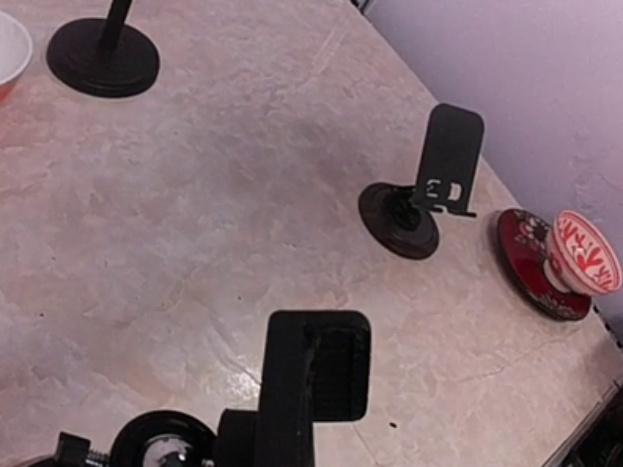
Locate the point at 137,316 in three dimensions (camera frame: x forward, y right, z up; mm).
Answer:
(358, -117, -55)

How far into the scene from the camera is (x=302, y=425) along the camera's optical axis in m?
0.101

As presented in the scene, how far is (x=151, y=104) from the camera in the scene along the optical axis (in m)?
0.494

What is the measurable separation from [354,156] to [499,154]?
0.322m

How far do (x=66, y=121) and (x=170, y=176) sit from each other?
10.3 centimetres

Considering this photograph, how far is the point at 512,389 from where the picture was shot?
19.08 inches

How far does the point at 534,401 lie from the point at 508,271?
6.41 inches

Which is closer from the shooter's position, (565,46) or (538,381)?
(538,381)

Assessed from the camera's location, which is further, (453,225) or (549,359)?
(453,225)

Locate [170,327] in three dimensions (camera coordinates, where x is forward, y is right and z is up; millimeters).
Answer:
(366, -96, -63)

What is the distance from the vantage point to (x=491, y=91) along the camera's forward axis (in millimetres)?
796

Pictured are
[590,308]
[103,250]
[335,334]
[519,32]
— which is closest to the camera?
[335,334]

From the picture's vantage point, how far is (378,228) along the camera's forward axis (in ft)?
1.725

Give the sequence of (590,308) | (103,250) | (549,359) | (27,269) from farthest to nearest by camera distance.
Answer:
(590,308)
(549,359)
(103,250)
(27,269)

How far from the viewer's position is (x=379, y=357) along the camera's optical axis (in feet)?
1.431

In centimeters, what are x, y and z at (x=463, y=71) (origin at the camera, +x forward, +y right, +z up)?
(82.6, 23.5, 25.6)

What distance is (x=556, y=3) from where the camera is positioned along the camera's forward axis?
2.268 feet

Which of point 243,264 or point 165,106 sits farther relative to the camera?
point 165,106

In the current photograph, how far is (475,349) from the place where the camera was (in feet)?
1.622

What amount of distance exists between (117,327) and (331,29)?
0.575 metres

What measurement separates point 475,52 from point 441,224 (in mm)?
359

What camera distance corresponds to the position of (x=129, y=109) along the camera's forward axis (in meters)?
0.476

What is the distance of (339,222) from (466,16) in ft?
1.597
